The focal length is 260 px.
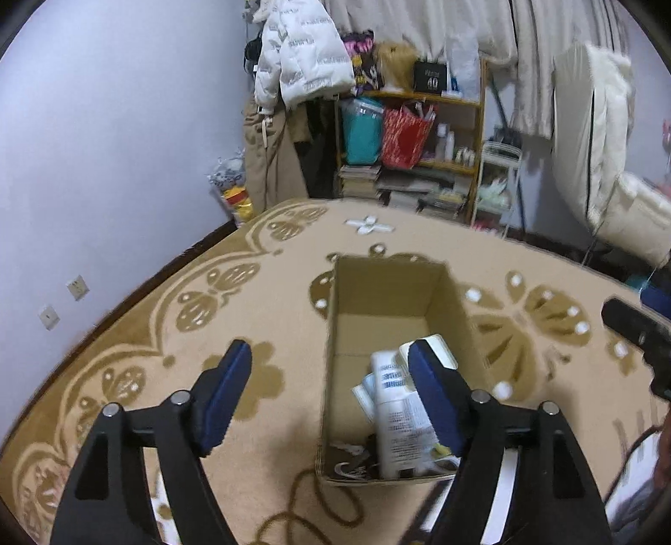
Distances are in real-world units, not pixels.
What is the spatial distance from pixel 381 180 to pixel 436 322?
3.453ft

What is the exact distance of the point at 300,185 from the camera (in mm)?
1268

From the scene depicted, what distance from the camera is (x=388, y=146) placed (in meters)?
1.026

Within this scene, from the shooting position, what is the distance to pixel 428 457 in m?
0.176

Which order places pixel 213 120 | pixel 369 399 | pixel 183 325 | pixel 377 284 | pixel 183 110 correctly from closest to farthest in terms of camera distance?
1. pixel 369 399
2. pixel 377 284
3. pixel 183 325
4. pixel 183 110
5. pixel 213 120

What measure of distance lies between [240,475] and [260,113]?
1.265 metres

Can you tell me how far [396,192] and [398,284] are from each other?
1006mm

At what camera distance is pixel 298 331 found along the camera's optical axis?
0.357 metres

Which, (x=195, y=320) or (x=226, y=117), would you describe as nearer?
(x=195, y=320)

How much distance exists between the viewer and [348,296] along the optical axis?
354mm

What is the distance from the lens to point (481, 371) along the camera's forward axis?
0.200 meters

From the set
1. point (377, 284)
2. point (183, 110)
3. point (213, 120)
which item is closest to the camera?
point (377, 284)

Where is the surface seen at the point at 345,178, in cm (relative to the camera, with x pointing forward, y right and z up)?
(124.2, 5.1, 46.2)

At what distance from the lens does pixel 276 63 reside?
29.75 inches

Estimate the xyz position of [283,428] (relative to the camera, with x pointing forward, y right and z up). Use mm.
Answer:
(250, -56, -171)

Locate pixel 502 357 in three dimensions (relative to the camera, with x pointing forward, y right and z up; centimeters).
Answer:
(31.0, 24.1, -12.1)

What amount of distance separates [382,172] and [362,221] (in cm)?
76.0

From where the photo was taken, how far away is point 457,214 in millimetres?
1181

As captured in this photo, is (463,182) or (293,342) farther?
(463,182)

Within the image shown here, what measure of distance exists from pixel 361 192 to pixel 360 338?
104.2 cm

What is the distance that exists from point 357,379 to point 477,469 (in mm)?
267

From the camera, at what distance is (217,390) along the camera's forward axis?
72 mm

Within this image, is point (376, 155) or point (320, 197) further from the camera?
point (320, 197)
